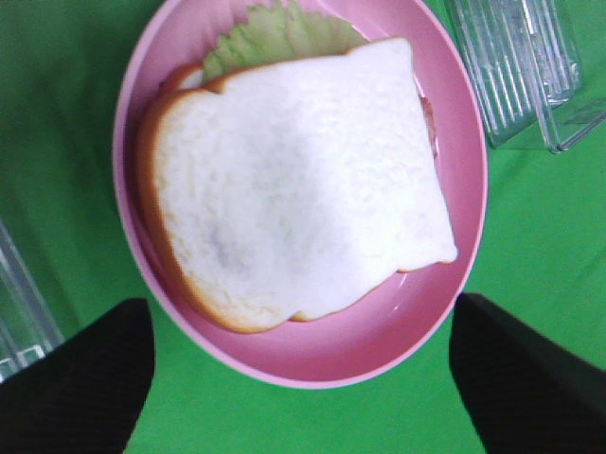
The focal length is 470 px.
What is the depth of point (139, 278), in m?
0.20
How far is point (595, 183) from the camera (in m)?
0.41
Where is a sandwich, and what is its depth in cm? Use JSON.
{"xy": [287, 179], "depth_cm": 18.1}
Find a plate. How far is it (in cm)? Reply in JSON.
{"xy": [342, 349], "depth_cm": 24.2}
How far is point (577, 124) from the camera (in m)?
0.32
